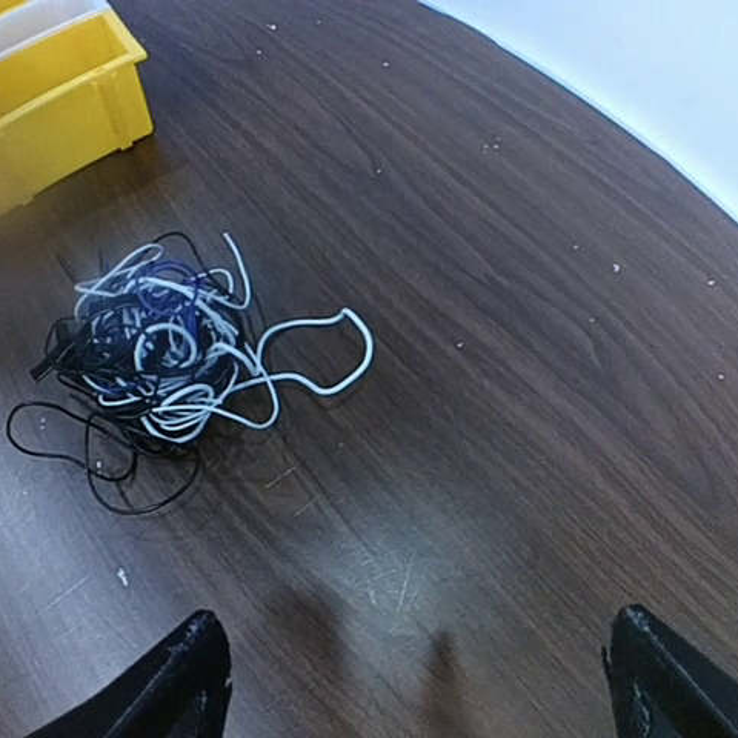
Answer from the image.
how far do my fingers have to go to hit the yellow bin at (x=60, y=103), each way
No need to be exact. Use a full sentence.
In the tool frame, the yellow bin at (x=60, y=103) is offset from the fingertips by 0.24 meters to the left, 0.14 meters up and 0.26 meters forward.

